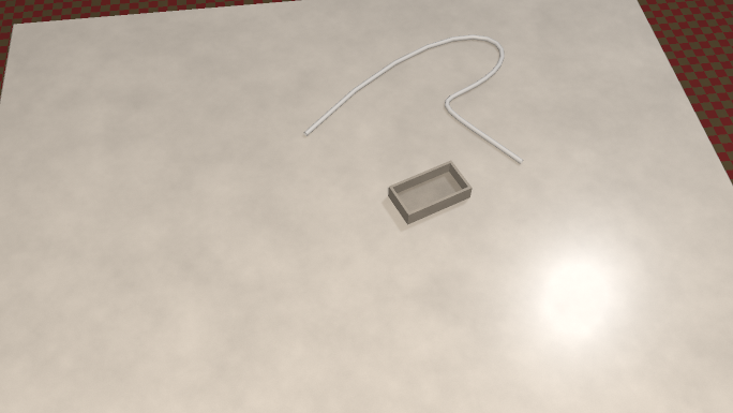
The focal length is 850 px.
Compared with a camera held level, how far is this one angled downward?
54 deg

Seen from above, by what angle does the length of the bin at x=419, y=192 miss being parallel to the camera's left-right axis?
28 deg

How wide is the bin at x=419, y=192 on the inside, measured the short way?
4 centimetres

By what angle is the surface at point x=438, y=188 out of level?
0 deg

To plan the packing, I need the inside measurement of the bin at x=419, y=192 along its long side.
7 centimetres

